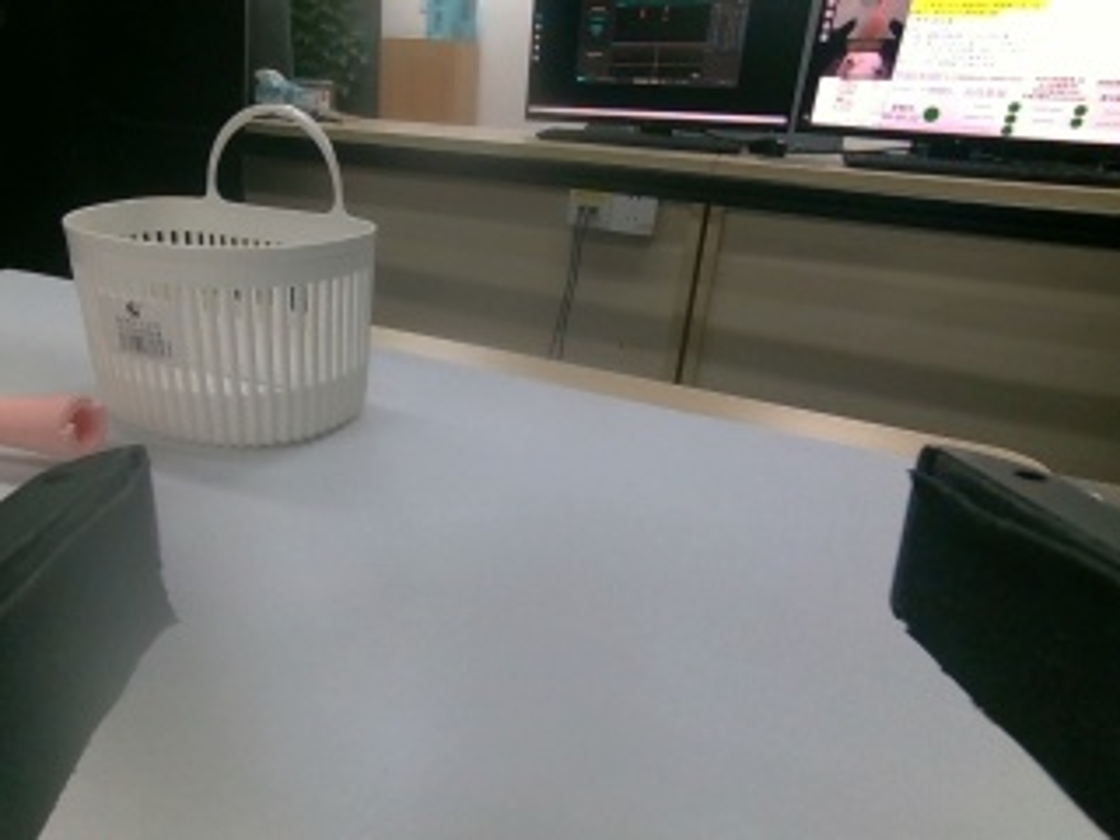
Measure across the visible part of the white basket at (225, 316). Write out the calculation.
Actual size ≈ 14.5 cm
Edge pixels: (80, 313), (372, 254)
Size in pixels = √((372 − 80)² + (313 − 254)²) = 298 px
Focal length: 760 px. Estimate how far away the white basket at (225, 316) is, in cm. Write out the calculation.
Distance from the camera = focal length × actual size / size in pixels = 760 × 14.5 / 298 = 37.0 cm
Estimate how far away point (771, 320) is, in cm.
147.4
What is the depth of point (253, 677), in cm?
23.5
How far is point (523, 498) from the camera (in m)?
0.344
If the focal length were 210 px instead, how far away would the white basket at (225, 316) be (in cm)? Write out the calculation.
Distance from the camera = focal length × actual size / size in pixels = 210 × 14.5 / 298 = 10.2 cm
